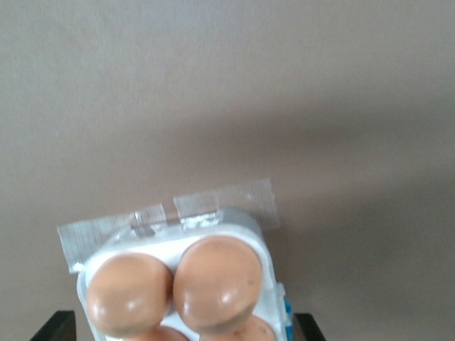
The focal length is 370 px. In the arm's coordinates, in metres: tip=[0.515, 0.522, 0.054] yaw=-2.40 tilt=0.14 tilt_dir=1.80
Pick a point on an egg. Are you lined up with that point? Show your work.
Egg: pixel (129, 288)
Spot straight below the gripper: (187, 320)
Gap right in the image ≈ -0.027 m
Gap up in the image ≈ 0.014 m
Image right, in the arm's axes = (cos(yaw), sin(yaw)) = (cos(-2.40), sin(-2.40)) = (-0.737, -0.675)
Image up, in the arm's axes = (-sin(yaw), cos(yaw)) = (0.675, -0.737)
Move = gap right * image right + gap up * image up = -0.027 * (-0.737, -0.675) + 0.014 * (0.675, -0.737) = (0.029, 0.008) m
New position = tip + move = (0.515, 0.522) + (0.029, 0.008) = (0.544, 0.530) m
Length of the move = sqrt(0.029^2 + 0.008^2) = 0.030 m
Lined up (within 0.02 m)? 0.030 >= 0.02, so no
